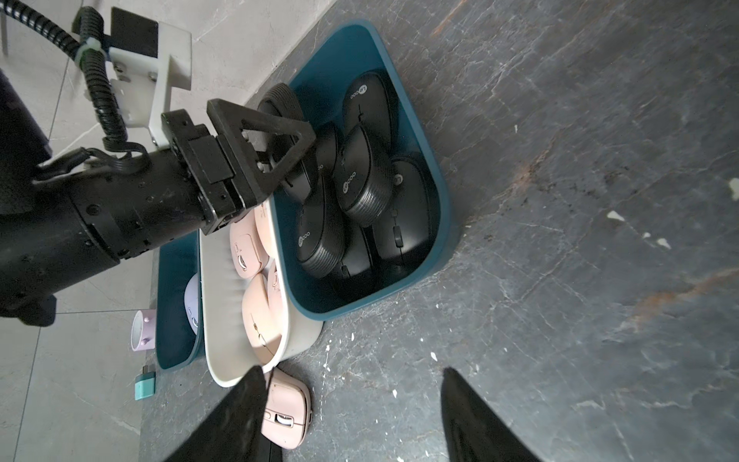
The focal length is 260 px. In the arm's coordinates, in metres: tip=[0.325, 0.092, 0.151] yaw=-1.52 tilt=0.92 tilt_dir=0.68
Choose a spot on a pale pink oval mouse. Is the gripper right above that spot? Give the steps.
Pale pink oval mouse: at (250, 255)
Spot straight below the gripper: (466, 337)
Gap right in the picture ≈ -0.266 m
Gap up in the picture ≈ 0.079 m
Picture right, in the arm's axes = (cos(yaw), sin(yaw)) = (cos(-1.52), sin(-1.52)) = (0.051, -0.999)
Picture up, in the arm's axes = (-sin(yaw), cos(yaw)) = (0.999, 0.051)
Move = gap right × picture right + gap up × picture up = -0.266 × (0.051, -0.999) + 0.079 × (0.999, 0.051) = (0.065, 0.270) m
New position = tip + move = (0.325, 0.092) + (0.065, 0.270) = (0.390, 0.362) m
Length of the move = √(0.065² + 0.270²) = 0.278 m
Lined up (within 0.02 m)? 0.278 ≥ 0.02, so no
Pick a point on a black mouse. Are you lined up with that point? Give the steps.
Black mouse: at (370, 98)
Spot straight below the gripper: (466, 337)
Gap right in the picture ≈ -0.061 m
Gap up in the picture ≈ 0.208 m
Picture right, in the arm's axes = (cos(yaw), sin(yaw)) = (cos(-1.52), sin(-1.52)) = (0.051, -0.999)
Picture up, in the arm's axes = (-sin(yaw), cos(yaw)) = (0.999, 0.051)
Move = gap right × picture right + gap up × picture up = -0.061 × (0.051, -0.999) + 0.208 × (0.999, 0.051) = (0.205, 0.072) m
New position = tip + move = (0.325, 0.092) + (0.205, 0.072) = (0.530, 0.164) m
Length of the move = √(0.205² + 0.072²) = 0.217 m
Lined up (within 0.02 m)? 0.217 ≥ 0.02, so no
